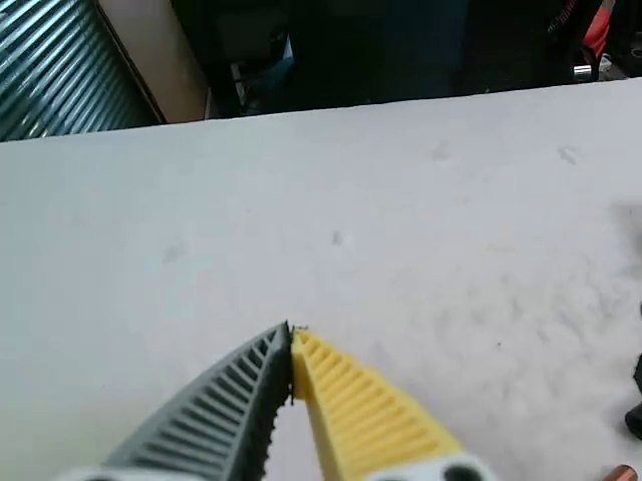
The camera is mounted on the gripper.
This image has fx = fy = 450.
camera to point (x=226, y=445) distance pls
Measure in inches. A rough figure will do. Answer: 3in.
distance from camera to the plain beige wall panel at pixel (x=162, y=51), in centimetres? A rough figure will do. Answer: 122cm.
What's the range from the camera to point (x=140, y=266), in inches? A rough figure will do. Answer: 14in.
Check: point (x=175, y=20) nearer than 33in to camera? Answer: No.
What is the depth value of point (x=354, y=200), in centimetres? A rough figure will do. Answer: 38cm.
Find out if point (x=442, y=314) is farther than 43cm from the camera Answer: No.
